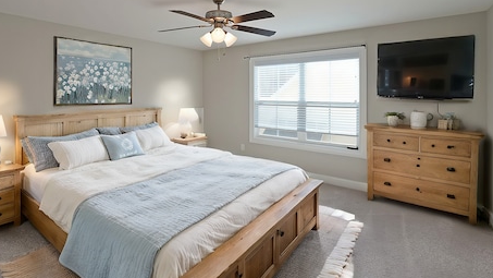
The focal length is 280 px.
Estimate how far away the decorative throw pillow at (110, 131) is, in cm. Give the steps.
Opposite edges: (97, 130), (121, 130)
Real size ≈ 33.3 cm
Apparent size = 121 - 97 = 24 px
Depth = focal length × real size / apparent size = 280 × 33.3 / 24 = 388.5 cm
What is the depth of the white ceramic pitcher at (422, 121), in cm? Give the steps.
Opposite edges: (409, 117), (432, 117)
Real size ≈ 29.3 cm
Apparent size = 432 - 409 = 23 px
Depth = focal length × real size / apparent size = 280 × 29.3 / 23 = 356.7 cm
